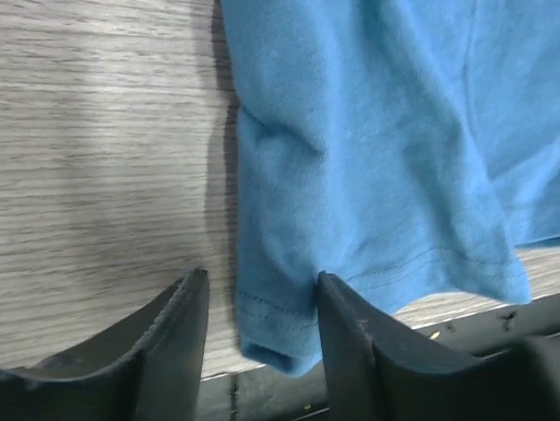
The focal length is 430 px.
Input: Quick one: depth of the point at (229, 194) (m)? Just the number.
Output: 0.150
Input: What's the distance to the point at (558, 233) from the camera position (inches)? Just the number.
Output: 8.4
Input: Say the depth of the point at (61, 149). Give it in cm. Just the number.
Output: 12.2
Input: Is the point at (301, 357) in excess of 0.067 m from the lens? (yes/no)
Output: Yes.
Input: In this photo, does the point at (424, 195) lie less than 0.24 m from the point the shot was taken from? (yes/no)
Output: Yes.
